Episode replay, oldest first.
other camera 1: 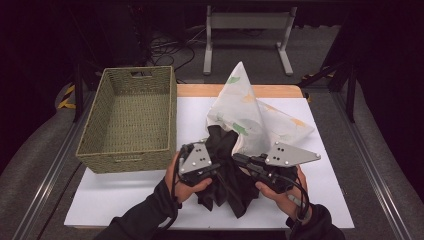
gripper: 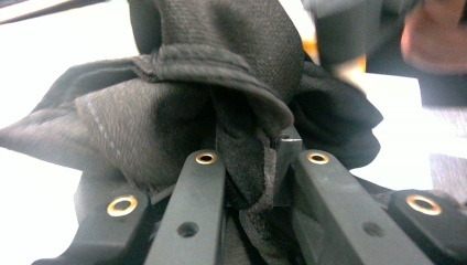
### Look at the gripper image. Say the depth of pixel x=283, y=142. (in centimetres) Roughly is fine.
8 centimetres.

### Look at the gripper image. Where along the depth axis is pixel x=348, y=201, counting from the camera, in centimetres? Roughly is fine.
6 centimetres.

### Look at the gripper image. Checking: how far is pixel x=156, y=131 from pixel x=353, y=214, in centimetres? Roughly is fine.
7 centimetres.

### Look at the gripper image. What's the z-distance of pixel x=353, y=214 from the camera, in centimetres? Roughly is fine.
6 centimetres.

